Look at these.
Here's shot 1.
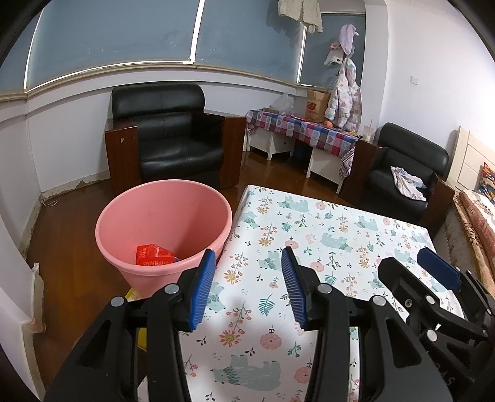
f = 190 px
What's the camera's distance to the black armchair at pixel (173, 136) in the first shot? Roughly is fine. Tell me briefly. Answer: Close to 133 cm.
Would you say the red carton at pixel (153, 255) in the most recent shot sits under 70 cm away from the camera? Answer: yes
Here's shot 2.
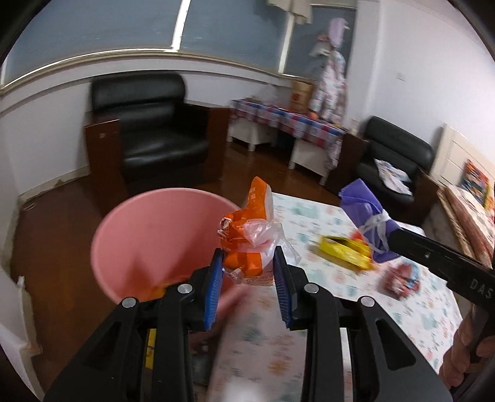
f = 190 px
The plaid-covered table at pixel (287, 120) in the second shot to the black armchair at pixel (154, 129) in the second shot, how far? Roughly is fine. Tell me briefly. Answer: roughly 114 cm
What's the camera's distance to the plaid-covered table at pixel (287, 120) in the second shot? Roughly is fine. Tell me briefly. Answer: I'd say 161 cm.
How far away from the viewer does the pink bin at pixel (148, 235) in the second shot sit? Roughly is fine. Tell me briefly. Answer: The camera is 31 cm from the pink bin at pixel (148, 235) in the second shot.
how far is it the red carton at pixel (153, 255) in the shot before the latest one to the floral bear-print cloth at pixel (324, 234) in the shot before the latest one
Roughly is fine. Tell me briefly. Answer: My estimate is 33 cm.
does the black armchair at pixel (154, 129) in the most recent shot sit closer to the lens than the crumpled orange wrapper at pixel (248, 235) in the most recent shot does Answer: no
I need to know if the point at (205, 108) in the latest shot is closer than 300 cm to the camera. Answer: yes
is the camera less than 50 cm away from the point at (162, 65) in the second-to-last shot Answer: no
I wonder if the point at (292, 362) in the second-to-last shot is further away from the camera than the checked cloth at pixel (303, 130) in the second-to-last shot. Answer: no
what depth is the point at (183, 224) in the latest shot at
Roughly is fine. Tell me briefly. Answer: Somewhere near 34 cm.
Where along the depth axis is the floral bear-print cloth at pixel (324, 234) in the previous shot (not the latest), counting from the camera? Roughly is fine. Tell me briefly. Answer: It's 33 cm away.
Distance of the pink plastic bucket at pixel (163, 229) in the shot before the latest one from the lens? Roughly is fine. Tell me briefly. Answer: 39 cm, roughly.
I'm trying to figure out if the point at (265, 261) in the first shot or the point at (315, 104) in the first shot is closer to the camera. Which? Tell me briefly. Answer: Going with the point at (265, 261) in the first shot.
